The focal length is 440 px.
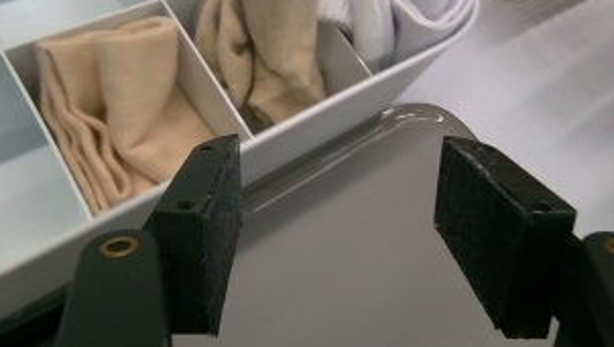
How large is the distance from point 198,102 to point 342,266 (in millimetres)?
101

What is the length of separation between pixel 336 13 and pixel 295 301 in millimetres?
128

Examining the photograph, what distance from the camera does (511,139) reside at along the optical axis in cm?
27.1

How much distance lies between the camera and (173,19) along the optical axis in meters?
0.172

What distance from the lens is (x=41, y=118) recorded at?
0.519 feet

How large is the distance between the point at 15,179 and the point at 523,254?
0.198 metres

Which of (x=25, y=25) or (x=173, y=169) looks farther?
(x=25, y=25)

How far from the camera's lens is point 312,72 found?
19.3cm

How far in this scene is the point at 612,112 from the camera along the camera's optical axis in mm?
303

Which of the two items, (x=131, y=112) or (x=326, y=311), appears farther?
(x=326, y=311)

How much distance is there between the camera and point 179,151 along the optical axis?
0.564 ft

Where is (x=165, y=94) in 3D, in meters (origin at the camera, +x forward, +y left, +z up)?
(0.171, 0.056, 0.031)

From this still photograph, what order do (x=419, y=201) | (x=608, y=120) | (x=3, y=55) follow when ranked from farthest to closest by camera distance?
(x=608, y=120) > (x=419, y=201) > (x=3, y=55)

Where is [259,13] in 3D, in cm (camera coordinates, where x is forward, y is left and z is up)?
(16.6, 1.8, 6.1)

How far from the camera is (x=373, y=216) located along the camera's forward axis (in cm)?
22.5

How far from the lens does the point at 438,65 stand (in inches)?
10.88

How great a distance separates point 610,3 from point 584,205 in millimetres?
189

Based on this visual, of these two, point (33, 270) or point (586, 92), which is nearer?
point (33, 270)

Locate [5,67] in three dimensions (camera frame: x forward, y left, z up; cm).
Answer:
(15.6, 11.0, 3.9)

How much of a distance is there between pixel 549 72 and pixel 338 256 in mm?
206

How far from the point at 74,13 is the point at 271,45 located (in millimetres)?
122

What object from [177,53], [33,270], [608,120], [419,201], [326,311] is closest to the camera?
[33,270]

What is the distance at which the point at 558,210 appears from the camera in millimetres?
71
